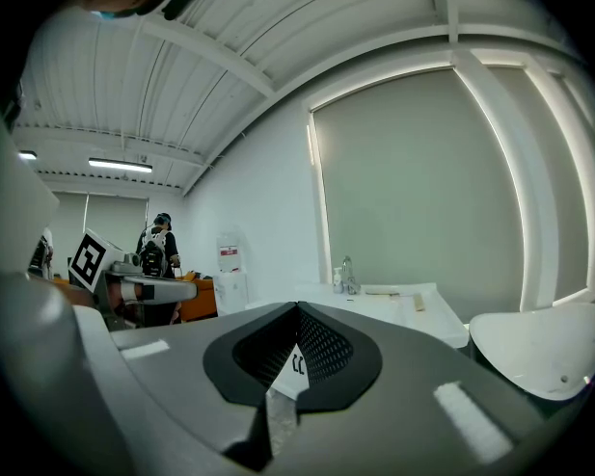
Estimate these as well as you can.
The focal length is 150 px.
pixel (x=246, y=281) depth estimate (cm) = 163.1
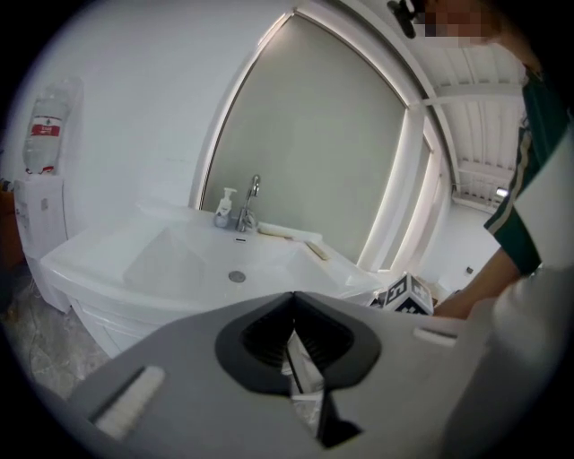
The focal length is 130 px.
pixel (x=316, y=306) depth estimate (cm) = 7.4
